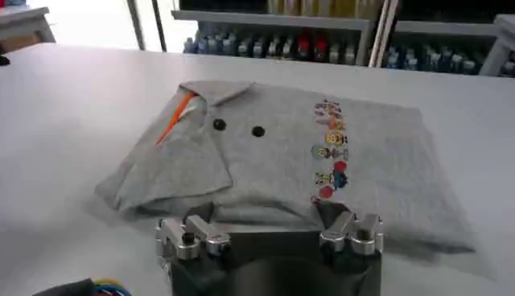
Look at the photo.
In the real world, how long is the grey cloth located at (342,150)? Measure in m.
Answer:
0.313 m.
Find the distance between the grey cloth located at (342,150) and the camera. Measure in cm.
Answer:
26.0 cm.
